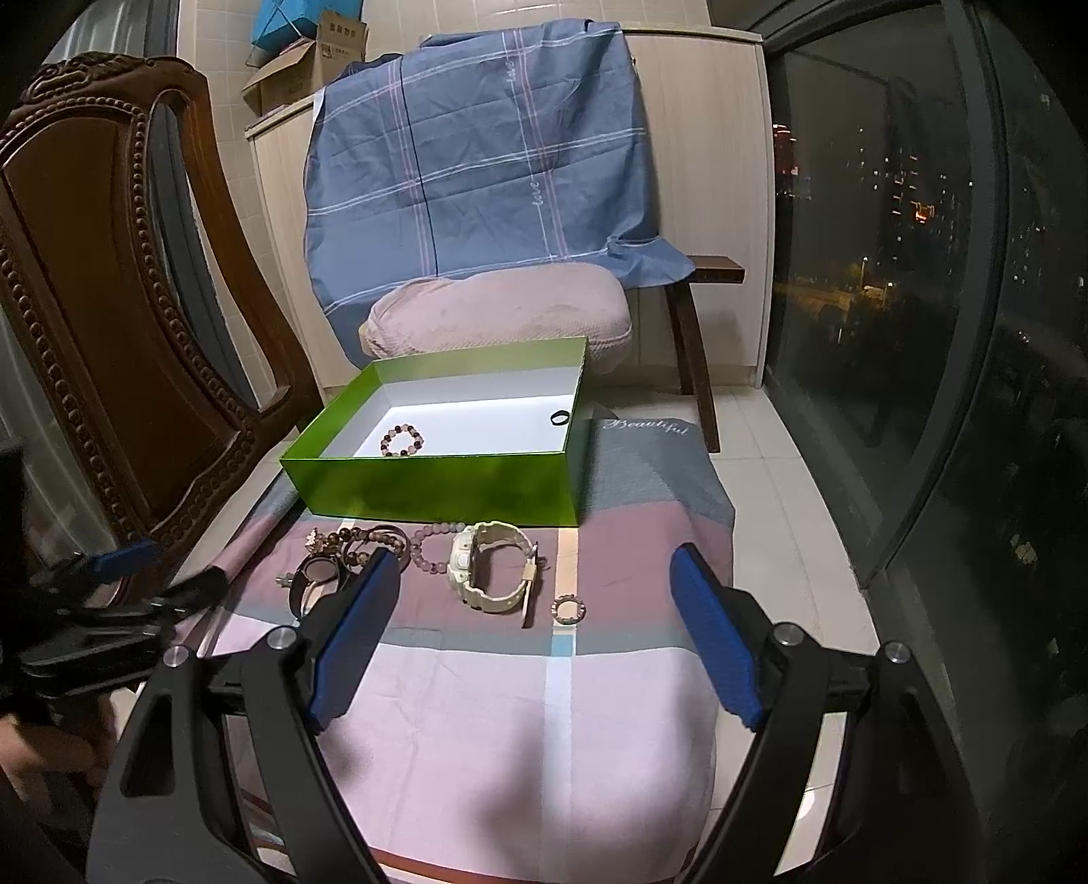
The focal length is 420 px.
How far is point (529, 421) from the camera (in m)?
0.451
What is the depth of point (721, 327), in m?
1.129
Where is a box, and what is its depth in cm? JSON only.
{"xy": [455, 483], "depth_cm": 31.1}
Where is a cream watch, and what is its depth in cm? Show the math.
Location: (477, 535)
Endpoints: (448, 561), (534, 578)
Apparent span = sqrt((534 - 448)**2 + (578 - 561)**2) = 88 px
Real span ~ 5.8 cm
Distance from the camera = focal length * real span / apparent span = 420 * 5.8 / 88 = 27.7 cm
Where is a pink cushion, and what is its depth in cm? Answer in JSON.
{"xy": [542, 302], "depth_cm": 55.7}
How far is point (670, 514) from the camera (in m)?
0.308
